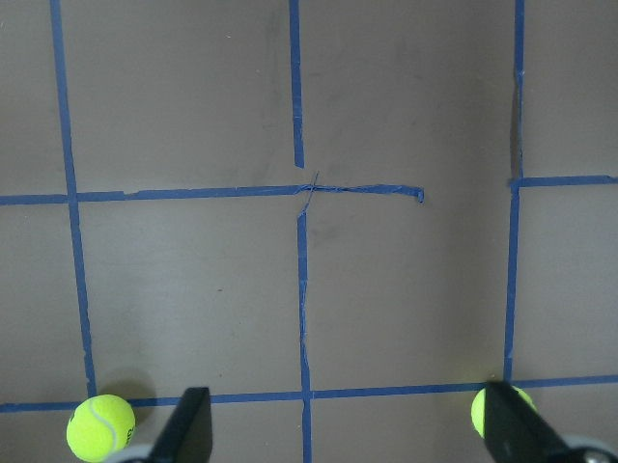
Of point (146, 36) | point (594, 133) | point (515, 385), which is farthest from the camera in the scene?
point (515, 385)

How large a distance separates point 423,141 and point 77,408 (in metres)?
0.464

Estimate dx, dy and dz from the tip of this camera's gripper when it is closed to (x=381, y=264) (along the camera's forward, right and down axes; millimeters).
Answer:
(340, 68, -23)

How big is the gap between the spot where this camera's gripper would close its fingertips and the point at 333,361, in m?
0.365

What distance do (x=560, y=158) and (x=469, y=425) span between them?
1.066 ft

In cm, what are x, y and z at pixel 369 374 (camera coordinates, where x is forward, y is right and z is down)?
(51.8, 6.8, 16.4)

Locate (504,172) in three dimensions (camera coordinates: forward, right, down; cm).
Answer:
(49.0, 21.3, -6.7)

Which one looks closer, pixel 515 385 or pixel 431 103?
pixel 431 103

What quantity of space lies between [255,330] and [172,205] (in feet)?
0.543

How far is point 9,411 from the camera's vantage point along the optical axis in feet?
1.668

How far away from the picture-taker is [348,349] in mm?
513

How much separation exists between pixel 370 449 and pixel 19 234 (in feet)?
1.521

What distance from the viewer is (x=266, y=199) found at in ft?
1.593

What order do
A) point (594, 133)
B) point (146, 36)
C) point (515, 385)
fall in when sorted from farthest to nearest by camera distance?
point (515, 385) > point (594, 133) > point (146, 36)

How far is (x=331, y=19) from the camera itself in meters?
0.462

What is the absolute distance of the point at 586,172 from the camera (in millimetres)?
493

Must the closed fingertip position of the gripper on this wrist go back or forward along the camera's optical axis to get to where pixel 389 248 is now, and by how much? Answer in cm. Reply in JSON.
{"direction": "forward", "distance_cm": 33.8}

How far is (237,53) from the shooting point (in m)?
0.463

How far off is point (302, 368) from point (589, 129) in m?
0.413

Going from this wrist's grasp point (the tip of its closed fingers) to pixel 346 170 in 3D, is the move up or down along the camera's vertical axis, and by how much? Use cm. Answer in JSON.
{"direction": "up", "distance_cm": 12.6}

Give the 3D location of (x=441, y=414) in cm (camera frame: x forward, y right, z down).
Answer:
(52.8, 15.5, 21.4)

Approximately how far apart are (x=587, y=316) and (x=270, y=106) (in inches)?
17.01

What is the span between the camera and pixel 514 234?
50.1cm

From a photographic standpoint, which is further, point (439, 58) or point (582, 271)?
point (582, 271)

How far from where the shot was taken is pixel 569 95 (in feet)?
1.575

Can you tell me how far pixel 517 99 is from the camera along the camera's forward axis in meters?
0.480

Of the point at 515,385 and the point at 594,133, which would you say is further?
the point at 515,385
